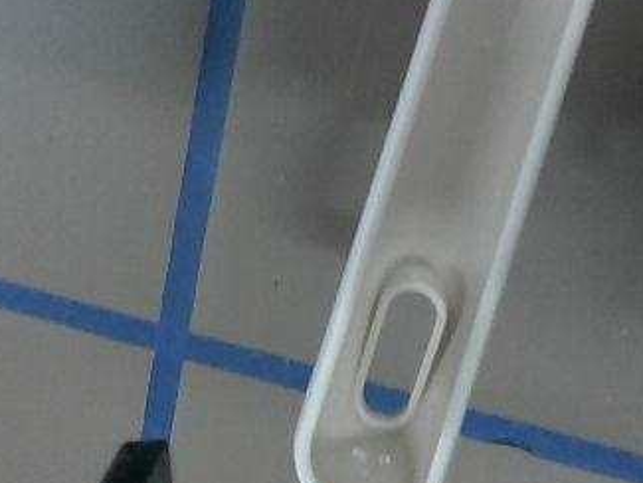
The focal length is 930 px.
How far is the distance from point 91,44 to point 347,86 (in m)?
0.078

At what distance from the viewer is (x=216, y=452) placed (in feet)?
1.049

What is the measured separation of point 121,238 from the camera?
11.79 inches

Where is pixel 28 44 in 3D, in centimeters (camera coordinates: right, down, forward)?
(-8.8, -5.9, 28.4)

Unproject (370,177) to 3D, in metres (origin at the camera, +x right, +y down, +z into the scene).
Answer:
(0.015, -0.019, 0.277)

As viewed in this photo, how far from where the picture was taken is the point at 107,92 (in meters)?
0.284

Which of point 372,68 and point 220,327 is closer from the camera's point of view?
point 372,68

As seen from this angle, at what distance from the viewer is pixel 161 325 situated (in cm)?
30.7

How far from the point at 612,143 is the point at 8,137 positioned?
184 mm

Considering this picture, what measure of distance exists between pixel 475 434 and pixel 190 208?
0.117 meters

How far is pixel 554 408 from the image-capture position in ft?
0.955

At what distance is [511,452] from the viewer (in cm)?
29.9

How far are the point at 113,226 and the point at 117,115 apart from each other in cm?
3.6

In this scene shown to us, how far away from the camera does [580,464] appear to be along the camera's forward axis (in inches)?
11.63

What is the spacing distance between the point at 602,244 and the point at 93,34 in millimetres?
163

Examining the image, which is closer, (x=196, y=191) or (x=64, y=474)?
(x=196, y=191)

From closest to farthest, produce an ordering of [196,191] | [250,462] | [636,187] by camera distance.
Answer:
[636,187] < [196,191] < [250,462]

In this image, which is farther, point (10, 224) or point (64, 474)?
point (64, 474)

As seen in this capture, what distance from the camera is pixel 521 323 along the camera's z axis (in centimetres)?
28.4

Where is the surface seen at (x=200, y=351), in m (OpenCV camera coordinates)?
(-0.039, 0.036, 0.308)

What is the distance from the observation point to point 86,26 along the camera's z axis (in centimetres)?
27.9

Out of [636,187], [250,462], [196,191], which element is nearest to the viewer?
[636,187]

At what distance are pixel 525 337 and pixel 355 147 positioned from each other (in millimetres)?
79
